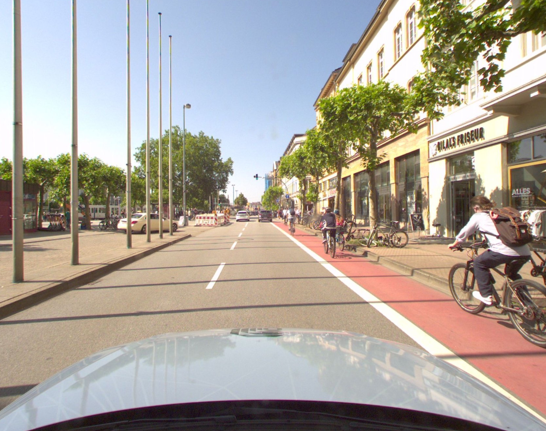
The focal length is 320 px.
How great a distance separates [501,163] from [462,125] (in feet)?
8.97

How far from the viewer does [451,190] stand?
1559 cm

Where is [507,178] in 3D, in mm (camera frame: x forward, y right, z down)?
(12262, 8585, -1347)

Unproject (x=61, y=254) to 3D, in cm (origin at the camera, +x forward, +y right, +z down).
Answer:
(1039, -728, 133)

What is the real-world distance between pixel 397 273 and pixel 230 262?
174 inches

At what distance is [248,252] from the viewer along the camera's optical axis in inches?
438

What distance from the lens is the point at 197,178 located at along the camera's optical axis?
5621 cm

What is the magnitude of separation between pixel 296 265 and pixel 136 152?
204 ft

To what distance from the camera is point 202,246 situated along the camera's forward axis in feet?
43.6

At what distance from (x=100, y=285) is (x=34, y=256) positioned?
5367mm

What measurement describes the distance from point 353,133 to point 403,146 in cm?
613

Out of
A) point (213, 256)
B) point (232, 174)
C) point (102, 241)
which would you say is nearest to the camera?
point (213, 256)

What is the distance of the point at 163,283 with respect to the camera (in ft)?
21.8

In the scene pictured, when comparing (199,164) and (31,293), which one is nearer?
(31,293)

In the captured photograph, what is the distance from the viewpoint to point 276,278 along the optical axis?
277 inches

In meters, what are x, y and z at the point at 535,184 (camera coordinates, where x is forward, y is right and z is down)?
(12.23, 9.50, -1.14)

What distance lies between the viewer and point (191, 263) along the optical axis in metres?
9.01

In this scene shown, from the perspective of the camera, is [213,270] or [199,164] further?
[199,164]

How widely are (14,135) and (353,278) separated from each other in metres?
7.64

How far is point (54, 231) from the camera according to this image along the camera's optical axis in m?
22.0

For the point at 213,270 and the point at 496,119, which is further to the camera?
the point at 496,119

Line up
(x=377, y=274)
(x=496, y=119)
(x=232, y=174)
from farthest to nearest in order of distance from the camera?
(x=232, y=174), (x=496, y=119), (x=377, y=274)

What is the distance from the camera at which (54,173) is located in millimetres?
23816
